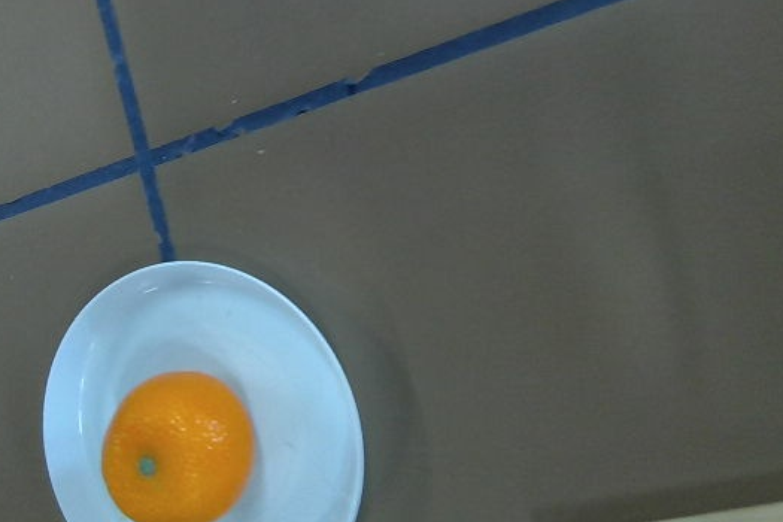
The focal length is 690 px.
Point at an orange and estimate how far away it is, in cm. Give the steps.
Location: (179, 440)
Edge pixels: (106, 433), (249, 469)
Size in the image = √((249 − 106)² + (469 − 433)²) = 147 px
Real size ≈ 7.2 cm
Distance = focal length × real size ÷ size in the image = 690 × 7.2 ÷ 147 = 33.8 cm
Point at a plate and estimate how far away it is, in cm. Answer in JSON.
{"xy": [209, 318], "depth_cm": 37.3}
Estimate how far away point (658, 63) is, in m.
0.307
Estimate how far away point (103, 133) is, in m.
0.402
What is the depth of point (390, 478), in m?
0.341
